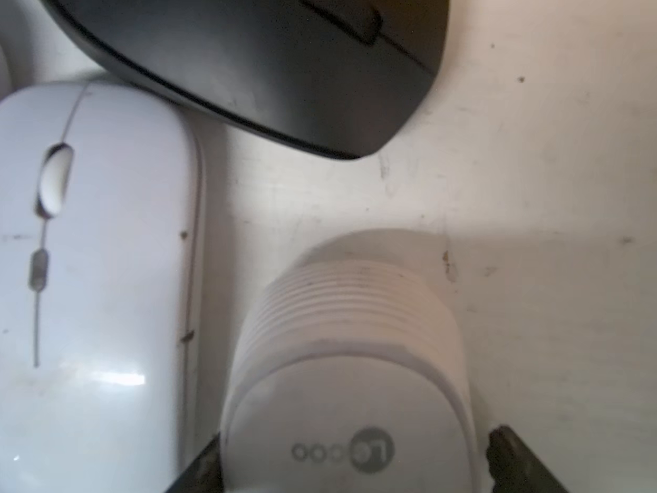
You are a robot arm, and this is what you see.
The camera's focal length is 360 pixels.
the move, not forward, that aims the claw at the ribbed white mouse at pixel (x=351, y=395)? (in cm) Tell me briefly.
Translate 0.3cm left and 3.0cm up.
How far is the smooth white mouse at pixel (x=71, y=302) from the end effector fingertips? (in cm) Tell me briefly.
The fingertips are 7.8cm from the smooth white mouse at pixel (x=71, y=302).
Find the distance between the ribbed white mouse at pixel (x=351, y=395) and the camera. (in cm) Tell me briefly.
Approximately 7.1cm.
